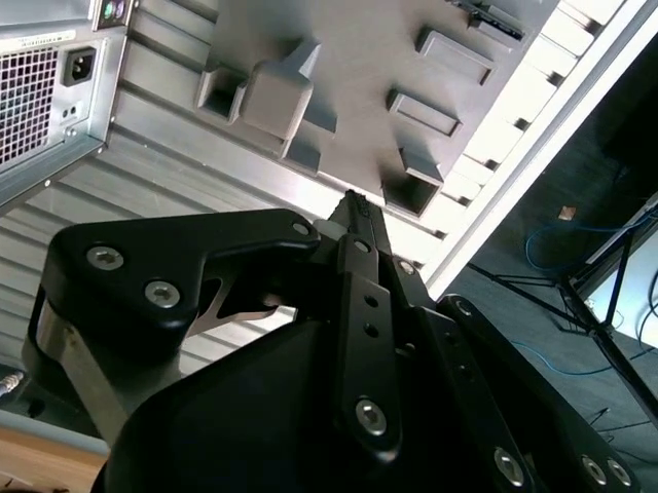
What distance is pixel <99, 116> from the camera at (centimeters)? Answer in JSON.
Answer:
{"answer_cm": 33.1}
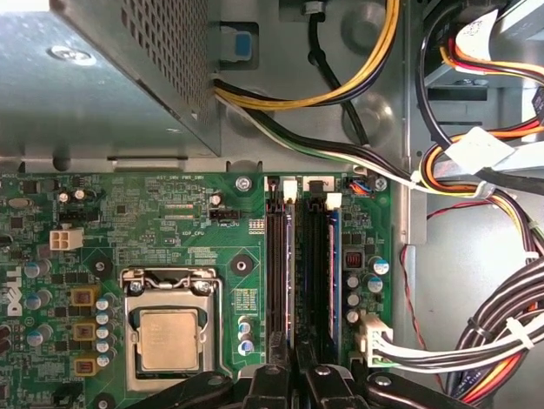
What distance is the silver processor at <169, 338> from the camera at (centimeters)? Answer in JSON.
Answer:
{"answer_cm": 18.0}
